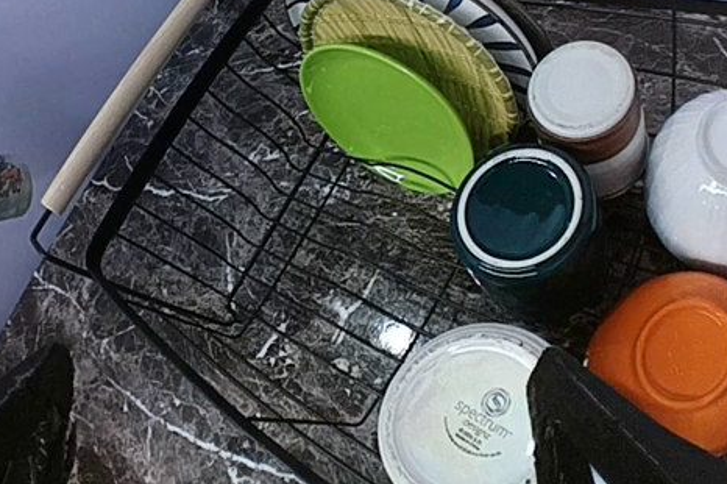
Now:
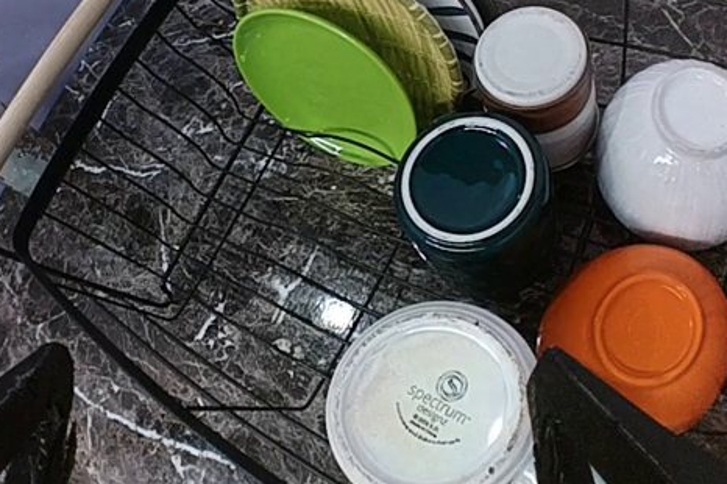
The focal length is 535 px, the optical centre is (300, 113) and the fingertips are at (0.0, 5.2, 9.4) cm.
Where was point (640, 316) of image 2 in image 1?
[680, 341]
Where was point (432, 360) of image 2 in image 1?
[479, 378]
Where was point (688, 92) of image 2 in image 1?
out of view
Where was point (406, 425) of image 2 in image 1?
[452, 438]
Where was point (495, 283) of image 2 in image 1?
[545, 308]
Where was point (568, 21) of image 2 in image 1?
[617, 54]
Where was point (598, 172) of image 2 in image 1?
[647, 201]
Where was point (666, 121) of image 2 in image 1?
[711, 151]
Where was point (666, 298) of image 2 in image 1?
[706, 324]
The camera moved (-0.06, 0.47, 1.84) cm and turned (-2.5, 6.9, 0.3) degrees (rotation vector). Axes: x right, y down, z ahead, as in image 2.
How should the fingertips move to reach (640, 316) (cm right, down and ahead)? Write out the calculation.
Match in image 1: (680, 341)
Lens distortion: too large to triangulate
Depth ≈ 20.6 cm
Right of the camera ≈ 16.1 cm
Down from the camera ≈ 9.6 cm
From the fingertips = (right, down, depth) - fingertips = (16.1, 9.6, 20.6) - (0.0, 5.2, 9.4) = (16.1, 4.4, 11.2) cm
Between the fingers? no
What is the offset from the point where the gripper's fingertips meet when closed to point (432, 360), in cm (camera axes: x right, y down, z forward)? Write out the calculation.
Match in image 1: (479, 378)
Lens distortion: too large to triangulate
Depth ≈ 18.7 cm
Right of the camera ≈ 5.1 cm
Down from the camera ≈ 9.5 cm
From the fingertips = (right, down, depth) - fingertips = (5.1, 9.5, 18.7) - (0.0, 5.2, 9.4) = (5.1, 4.3, 9.3) cm
Between the fingers? no
